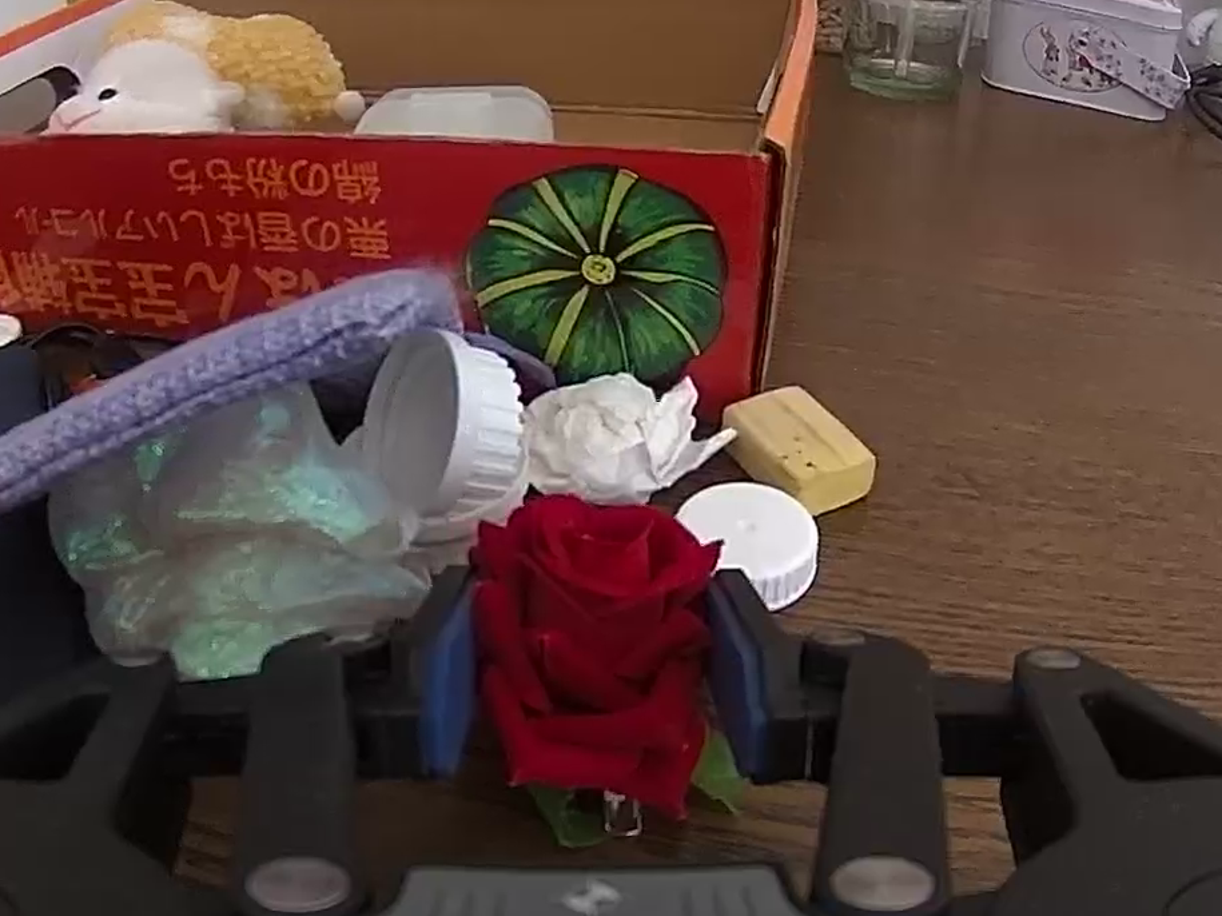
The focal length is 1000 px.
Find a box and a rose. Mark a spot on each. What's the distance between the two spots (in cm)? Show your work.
Box: pixel (671, 78), depth ~ 42.1 cm
Rose: pixel (589, 620), depth ~ 12.0 cm
Offset in the image plane ~ 15.8 cm
Depth offset = 42.1 - 12.0 = 30.1 cm
Straight-line distance = sqrt(offset in the image plane**2 + depth offset**2) = sqrt(15.8**2 + 30.1**2) = 34.0 cm
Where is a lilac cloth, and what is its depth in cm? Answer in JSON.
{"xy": [337, 330], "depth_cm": 11.3}
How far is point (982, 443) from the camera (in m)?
0.232
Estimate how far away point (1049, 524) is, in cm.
20.7
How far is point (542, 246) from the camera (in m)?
0.220
